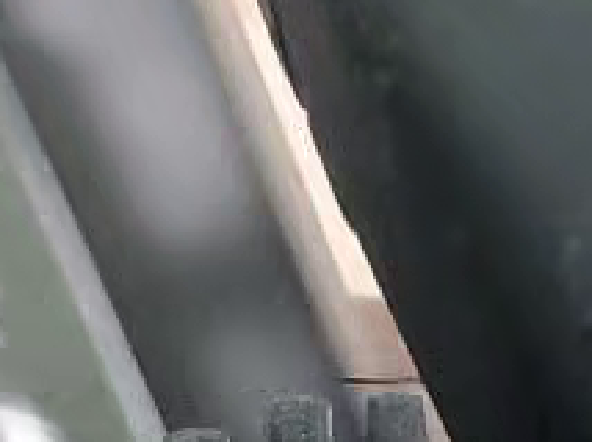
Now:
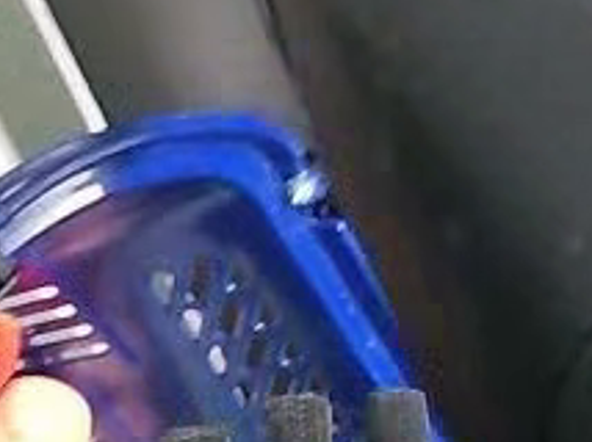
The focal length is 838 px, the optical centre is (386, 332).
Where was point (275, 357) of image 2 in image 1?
out of view
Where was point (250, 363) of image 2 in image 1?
out of view
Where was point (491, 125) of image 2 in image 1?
on the gripper
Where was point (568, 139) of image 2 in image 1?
on the gripper
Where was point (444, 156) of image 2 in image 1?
on the gripper
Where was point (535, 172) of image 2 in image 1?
on the gripper
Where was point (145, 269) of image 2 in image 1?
out of view
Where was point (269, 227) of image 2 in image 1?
out of view
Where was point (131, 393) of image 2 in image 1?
out of view
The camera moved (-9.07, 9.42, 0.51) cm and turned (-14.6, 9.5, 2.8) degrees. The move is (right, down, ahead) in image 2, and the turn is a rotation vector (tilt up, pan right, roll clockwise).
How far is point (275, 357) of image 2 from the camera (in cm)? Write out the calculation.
Same point in image 1: out of view, so can't triangulate
Depth ≈ 45.3 cm
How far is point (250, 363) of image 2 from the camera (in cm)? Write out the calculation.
Same point in image 1: out of view, so can't triangulate
Depth ≈ 46.1 cm
